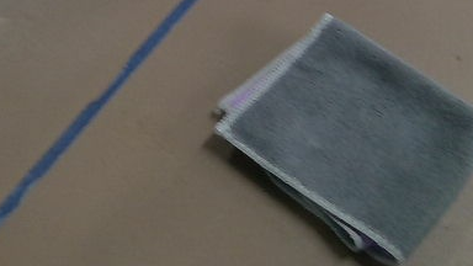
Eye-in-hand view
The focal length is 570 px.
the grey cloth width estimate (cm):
14
